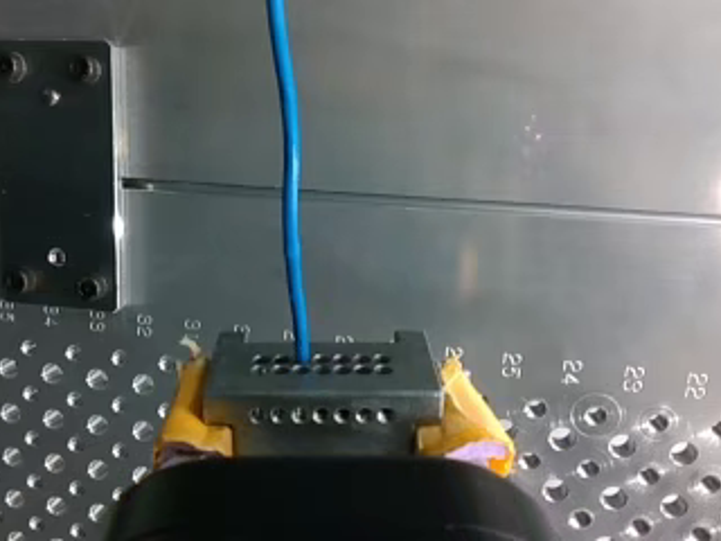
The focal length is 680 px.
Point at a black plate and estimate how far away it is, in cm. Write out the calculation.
Pixel: (59, 174)
Opposite edges: (55, 41), (55, 305)
Span in pixels = 305 - 41 = 264 px
Actual span ~ 9.8 cm
Distance from the camera = focal length * actual span / span in pixels = 680 * 9.8 / 264 = 25.2 cm
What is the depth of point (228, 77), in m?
0.24
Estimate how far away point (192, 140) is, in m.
0.25
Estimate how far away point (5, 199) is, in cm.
26.3
